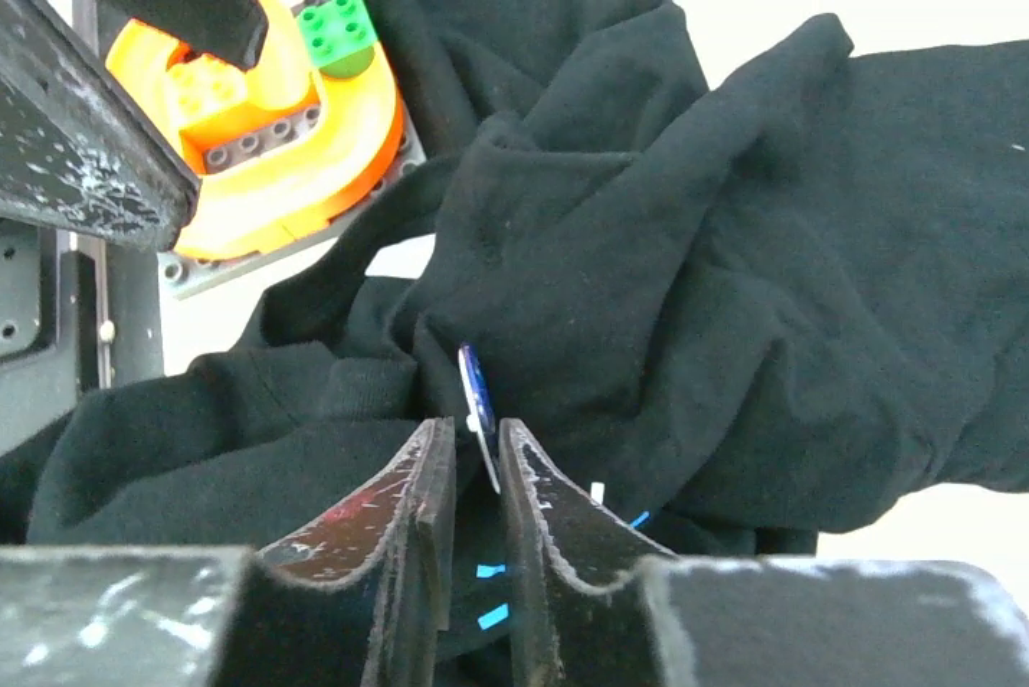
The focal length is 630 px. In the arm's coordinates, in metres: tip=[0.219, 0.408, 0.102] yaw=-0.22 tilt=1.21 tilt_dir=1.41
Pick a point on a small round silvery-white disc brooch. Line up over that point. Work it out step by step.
Small round silvery-white disc brooch: at (472, 392)
Going straight down, the gripper lands at: (476, 440)
Gap right in the image ≈ -0.001 m
Gap up in the image ≈ 0.012 m
Image right, in the arm's axes = (cos(yaw), sin(yaw)) = (cos(-0.22), sin(-0.22)) = (0.976, -0.218)
Image up, in the arm's axes = (-sin(yaw), cos(yaw)) = (0.218, 0.976)
Move = gap right × image right + gap up × image up = -0.001 × (0.976, -0.218) + 0.012 × (0.218, 0.976) = (0.002, 0.012) m
New position = tip + move = (0.219, 0.408) + (0.002, 0.012) = (0.221, 0.420) m
Distance to move = √(0.002² + 0.012²) = 0.012 m
Lined up before moving (within 0.02 m)? 0.012 < 0.02, so yes
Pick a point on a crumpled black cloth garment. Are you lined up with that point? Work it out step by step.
Crumpled black cloth garment: at (743, 288)
Going straight down, the gripper lands at: (476, 440)
Gap right in the image ≈ 0.076 m
Gap up in the image ≈ 0.049 m
Image right, in the arm's axes = (cos(yaw), sin(yaw)) = (cos(-0.22), sin(-0.22)) = (0.976, -0.218)
Image up, in the arm's axes = (-sin(yaw), cos(yaw)) = (0.218, 0.976)
Move = gap right × image right + gap up × image up = 0.076 × (0.976, -0.218) + 0.049 × (0.218, 0.976) = (0.085, 0.031) m
New position = tip + move = (0.219, 0.408) + (0.085, 0.031) = (0.304, 0.439) m
Distance to move = √(0.085² + 0.031²) = 0.090 m
Lined up (within 0.02 m)? 0.090 ≥ 0.02, so no
